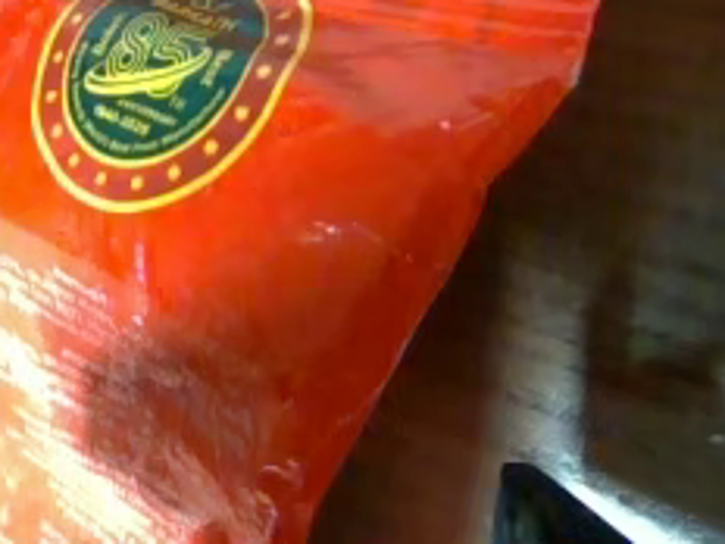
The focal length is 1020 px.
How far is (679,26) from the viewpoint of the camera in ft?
0.312

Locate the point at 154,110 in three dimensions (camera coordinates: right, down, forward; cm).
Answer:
(-2.0, -1.5, 9.3)

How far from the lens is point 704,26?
9.4 centimetres

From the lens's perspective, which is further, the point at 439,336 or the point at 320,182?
the point at 439,336

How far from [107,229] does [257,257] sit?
16mm

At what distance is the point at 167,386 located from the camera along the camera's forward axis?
93 millimetres

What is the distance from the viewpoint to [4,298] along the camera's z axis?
102mm

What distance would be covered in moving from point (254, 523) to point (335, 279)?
24 mm

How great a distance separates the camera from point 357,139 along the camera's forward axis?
0.286ft

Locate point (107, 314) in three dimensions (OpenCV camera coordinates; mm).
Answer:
(-24, 4, 94)

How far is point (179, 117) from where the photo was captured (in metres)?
0.092

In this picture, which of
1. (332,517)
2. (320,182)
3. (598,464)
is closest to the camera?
(320,182)

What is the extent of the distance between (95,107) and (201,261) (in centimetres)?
2.0

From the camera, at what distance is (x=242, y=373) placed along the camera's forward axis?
8.9 centimetres

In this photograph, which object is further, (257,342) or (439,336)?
(439,336)

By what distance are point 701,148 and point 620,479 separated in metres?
0.034

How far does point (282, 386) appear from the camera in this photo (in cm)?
8.9

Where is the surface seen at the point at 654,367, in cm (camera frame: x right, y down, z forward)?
(2.7, 0.9, 10.3)

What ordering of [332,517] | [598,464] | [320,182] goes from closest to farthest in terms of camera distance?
[320,182] < [598,464] < [332,517]

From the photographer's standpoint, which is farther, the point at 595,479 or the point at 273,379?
the point at 595,479

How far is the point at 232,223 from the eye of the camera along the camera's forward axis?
0.291 ft
